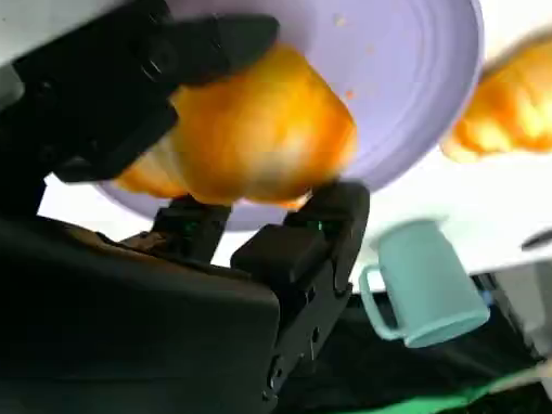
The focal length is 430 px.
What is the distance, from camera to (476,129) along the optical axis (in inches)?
9.49

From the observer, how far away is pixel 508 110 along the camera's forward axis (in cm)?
22.9

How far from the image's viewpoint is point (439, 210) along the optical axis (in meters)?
0.387

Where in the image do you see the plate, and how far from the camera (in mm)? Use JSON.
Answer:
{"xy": [396, 24], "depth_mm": 192}

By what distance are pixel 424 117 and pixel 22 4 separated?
0.197 m

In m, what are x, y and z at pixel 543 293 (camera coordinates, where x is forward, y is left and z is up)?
(1.847, -1.185, -0.383)

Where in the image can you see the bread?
[249,133]

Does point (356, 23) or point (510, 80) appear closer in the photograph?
point (356, 23)

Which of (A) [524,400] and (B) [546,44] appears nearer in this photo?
(B) [546,44]

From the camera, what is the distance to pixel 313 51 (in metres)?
0.199

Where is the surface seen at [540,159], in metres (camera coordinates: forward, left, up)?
(0.351, -0.225, 0.040)

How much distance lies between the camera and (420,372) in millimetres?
866

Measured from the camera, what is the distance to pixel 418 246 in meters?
0.384

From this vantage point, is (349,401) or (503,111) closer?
(503,111)

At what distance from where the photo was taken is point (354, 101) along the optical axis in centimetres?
23.2

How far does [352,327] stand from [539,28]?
0.761 meters

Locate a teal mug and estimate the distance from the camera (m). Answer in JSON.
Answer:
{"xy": [423, 289], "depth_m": 0.363}

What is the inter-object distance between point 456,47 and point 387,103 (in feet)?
0.159

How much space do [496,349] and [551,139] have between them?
827mm

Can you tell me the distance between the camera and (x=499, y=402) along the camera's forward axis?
3558 millimetres
